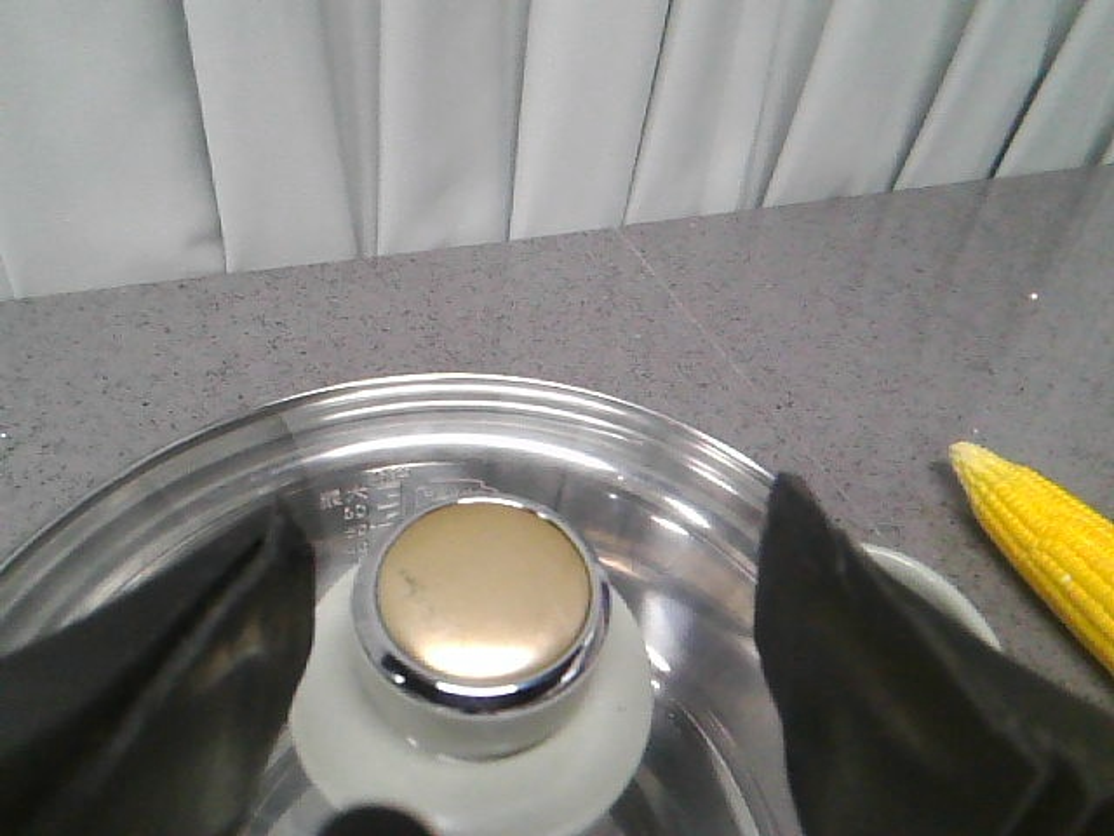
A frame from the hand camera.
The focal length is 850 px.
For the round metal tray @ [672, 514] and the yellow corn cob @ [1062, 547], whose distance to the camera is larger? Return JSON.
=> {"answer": "yellow corn cob"}
